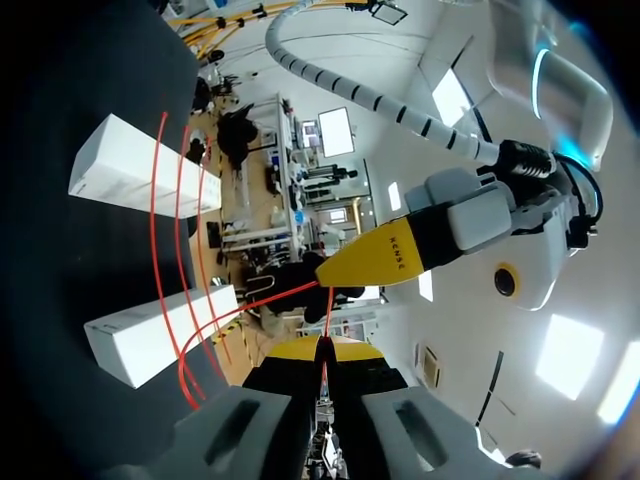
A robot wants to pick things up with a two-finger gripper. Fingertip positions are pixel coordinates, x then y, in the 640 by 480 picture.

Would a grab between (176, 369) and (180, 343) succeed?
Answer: No

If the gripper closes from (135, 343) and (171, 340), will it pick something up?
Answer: No

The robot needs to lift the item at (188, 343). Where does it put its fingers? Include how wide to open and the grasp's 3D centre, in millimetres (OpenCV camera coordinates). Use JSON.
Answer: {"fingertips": [[177, 378], [183, 327]], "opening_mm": 64, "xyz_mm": [-166, 122, 174]}

